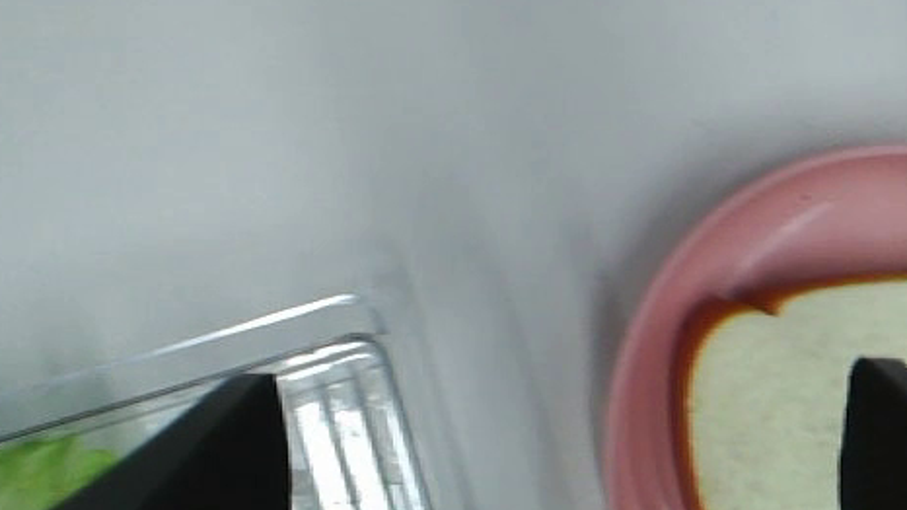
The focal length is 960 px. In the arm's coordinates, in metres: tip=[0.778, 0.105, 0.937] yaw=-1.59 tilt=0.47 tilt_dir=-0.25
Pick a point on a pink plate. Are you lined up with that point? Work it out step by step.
Pink plate: at (884, 209)
Spot straight below the gripper: (473, 330)
Error right in the image ≈ 0.141 m
Error up in the image ≈ 0.045 m
Image right, in the arm's axes = (cos(yaw), sin(yaw)) = (cos(-1.59), sin(-1.59)) = (-0.019, -1.000)
Image up, in the arm's axes = (-sin(yaw), cos(yaw)) = (1.000, -0.019)
Move = error right · image right + error up · image up = 0.141 · (-0.019, -1.000) + 0.045 · (1.000, -0.019) = (0.042, -0.142) m
New position = tip + move = (0.778, 0.105) + (0.042, -0.142) = (0.820, -0.037) m
Distance to move = √(0.042² + (-0.142)²) = 0.148 m
Lined up (within 0.02 m)? 0.148 ≥ 0.02, so no
